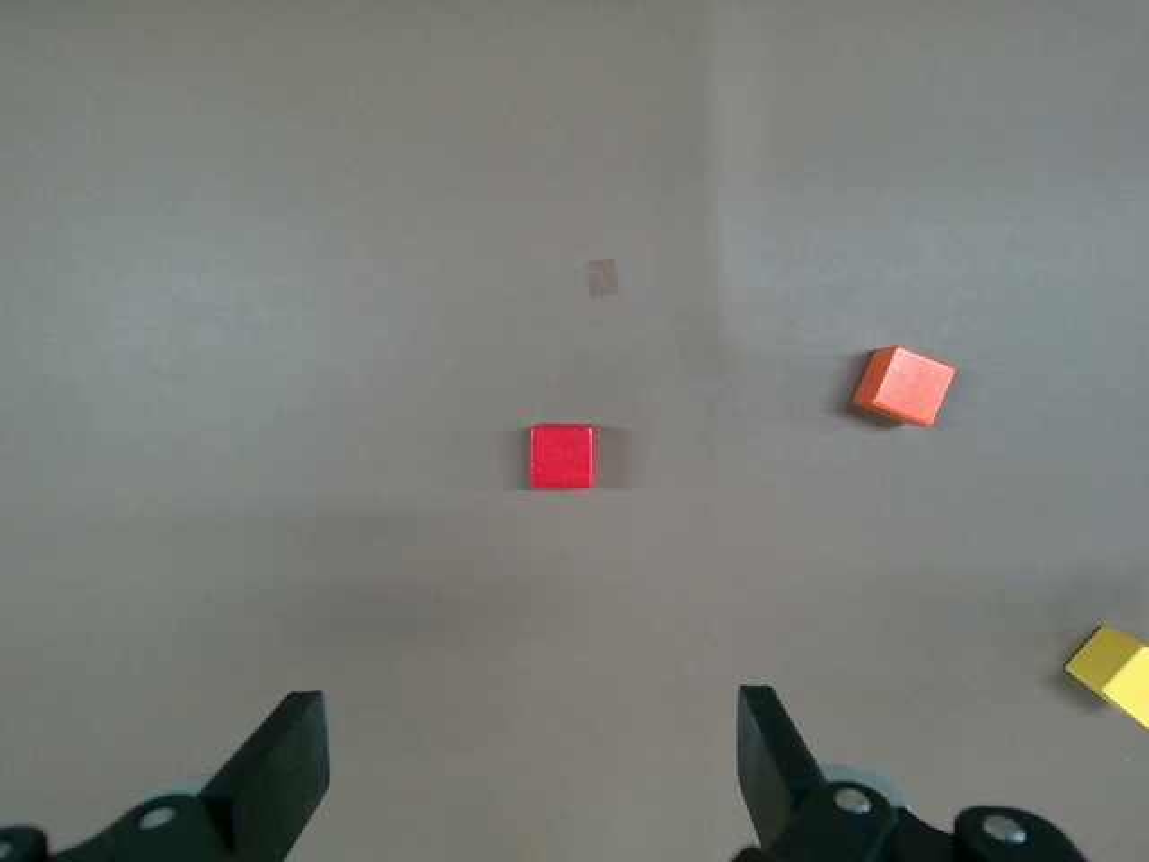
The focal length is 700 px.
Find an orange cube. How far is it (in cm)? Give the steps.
Pixel: (903, 387)
Opposite edges: (866, 370), (941, 400)
Apparent span = √((941 - 866)² + (400 - 370)²) = 81 px
Physical span ≈ 6.0 cm
Depth = focal length · physical span / apparent span = 700 · 6.0 / 81 = 51.9 cm
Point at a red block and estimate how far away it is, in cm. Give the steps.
Pixel: (561, 448)
Opposite edges: (530, 456), (593, 456)
Apparent span = 593 - 530 = 63 px
Physical span ≈ 5.0 cm
Depth = focal length · physical span / apparent span = 700 · 5.0 / 63 = 55.6 cm
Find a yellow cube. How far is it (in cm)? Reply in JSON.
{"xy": [1110, 663], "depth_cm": 55.4}
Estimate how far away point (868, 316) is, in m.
0.57
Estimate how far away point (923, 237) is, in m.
0.57
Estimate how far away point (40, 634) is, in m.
0.63
